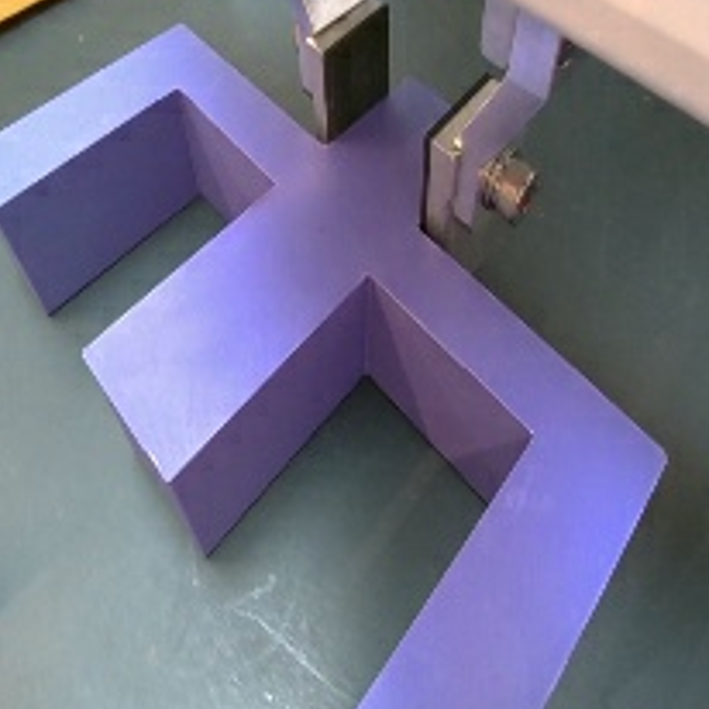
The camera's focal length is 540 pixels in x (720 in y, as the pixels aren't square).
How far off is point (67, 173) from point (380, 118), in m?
Approx. 0.08 m

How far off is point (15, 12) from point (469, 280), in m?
Approx. 0.21 m

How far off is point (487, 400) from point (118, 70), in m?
Approx. 0.12 m

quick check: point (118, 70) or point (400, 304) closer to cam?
Point (400, 304)

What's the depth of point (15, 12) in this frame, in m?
Approx. 0.21 m

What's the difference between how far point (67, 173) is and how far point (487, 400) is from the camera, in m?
Approx. 0.03 m

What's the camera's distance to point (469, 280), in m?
Approx. 0.12 m

